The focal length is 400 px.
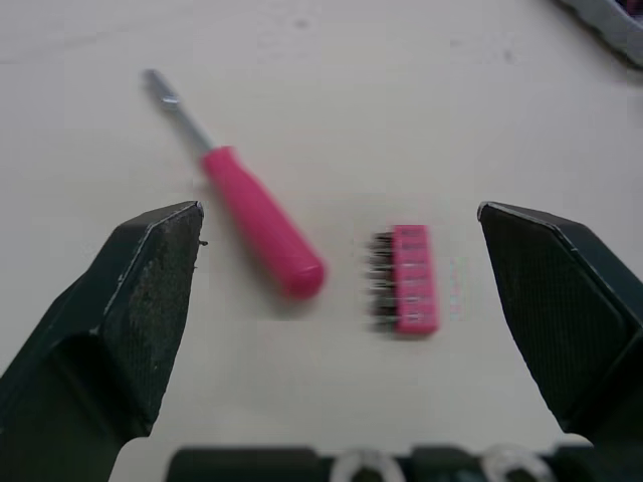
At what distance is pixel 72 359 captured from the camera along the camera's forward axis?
0.055 metres

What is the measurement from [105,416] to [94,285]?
0.021 meters

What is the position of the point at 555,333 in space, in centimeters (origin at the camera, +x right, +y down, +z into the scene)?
(4.2, 1.7, 7.0)

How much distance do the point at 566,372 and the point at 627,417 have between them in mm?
11

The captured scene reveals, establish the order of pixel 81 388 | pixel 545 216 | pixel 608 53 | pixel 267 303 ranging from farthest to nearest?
pixel 608 53 > pixel 267 303 > pixel 545 216 > pixel 81 388

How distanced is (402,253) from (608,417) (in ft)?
0.416

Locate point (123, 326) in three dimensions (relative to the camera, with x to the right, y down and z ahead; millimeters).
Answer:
(-30, 13, 59)

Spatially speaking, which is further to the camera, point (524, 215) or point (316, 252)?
point (316, 252)

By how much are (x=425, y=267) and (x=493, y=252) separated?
0.086 meters

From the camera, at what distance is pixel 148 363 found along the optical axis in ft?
0.216

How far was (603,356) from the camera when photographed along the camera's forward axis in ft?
0.195

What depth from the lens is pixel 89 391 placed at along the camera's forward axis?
0.058 m

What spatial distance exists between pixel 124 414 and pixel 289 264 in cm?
10.9

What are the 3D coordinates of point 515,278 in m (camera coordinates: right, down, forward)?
(0.041, 0.008, 0.083)

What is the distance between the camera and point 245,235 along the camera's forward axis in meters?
0.193

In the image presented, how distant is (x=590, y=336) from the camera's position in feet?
0.203

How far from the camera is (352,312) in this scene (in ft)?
0.571

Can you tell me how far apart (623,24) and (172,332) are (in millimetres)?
338

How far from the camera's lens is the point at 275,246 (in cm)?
17.7

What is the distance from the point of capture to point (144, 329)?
2.54 inches

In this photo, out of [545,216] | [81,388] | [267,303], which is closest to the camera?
[81,388]

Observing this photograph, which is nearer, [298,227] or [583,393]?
[583,393]
